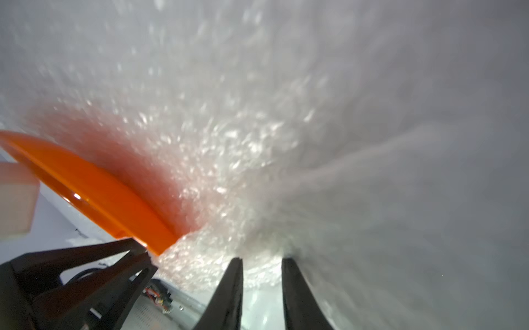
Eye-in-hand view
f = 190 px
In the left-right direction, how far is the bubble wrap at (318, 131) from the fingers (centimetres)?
1.6 centimetres right.
